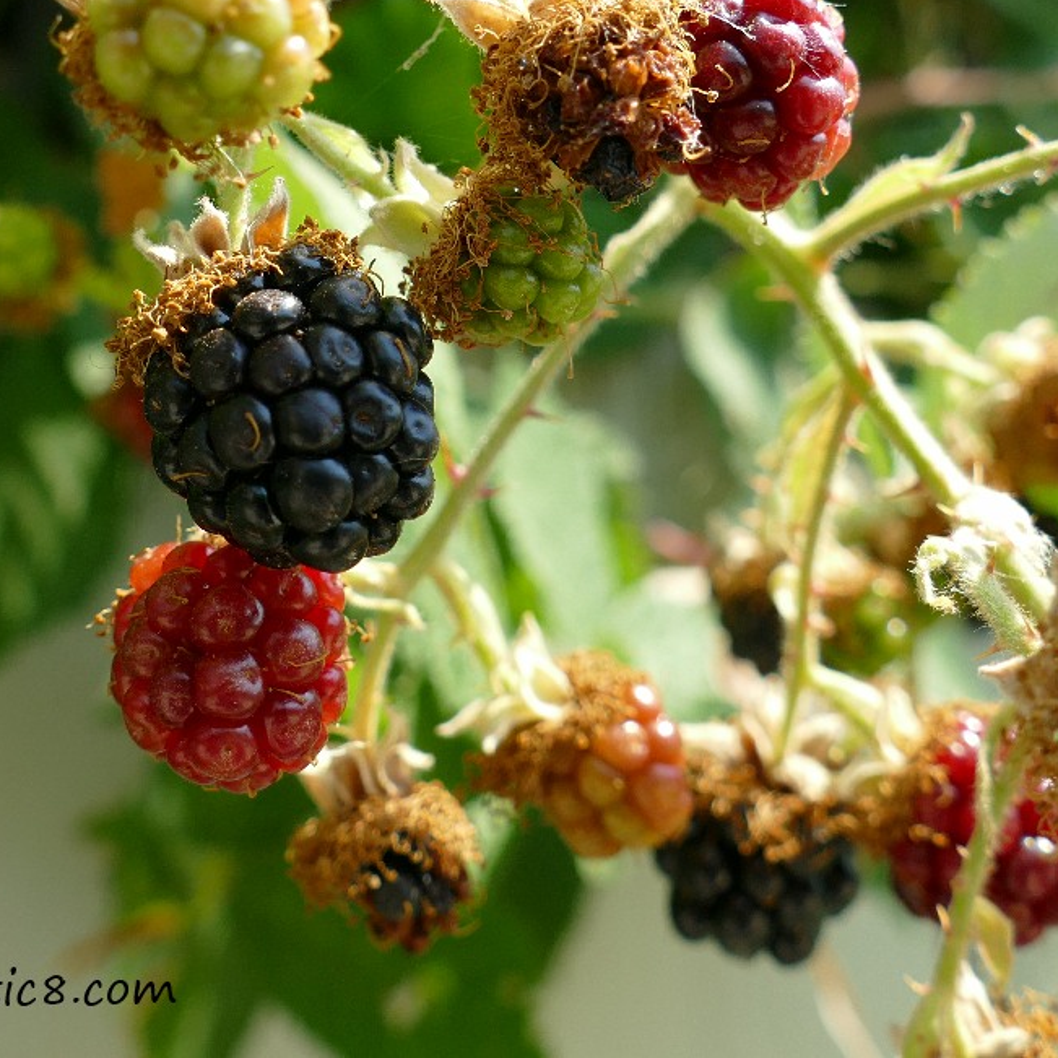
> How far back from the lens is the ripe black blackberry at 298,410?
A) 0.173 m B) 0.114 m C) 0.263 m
B) 0.114 m
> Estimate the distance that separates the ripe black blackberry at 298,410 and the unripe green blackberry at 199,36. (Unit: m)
0.021 m.
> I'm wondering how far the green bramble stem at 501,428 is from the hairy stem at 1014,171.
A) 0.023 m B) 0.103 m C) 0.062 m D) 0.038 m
D) 0.038 m
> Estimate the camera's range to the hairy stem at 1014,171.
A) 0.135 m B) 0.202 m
A) 0.135 m
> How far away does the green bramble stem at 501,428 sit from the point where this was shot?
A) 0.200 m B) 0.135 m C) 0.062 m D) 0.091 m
B) 0.135 m
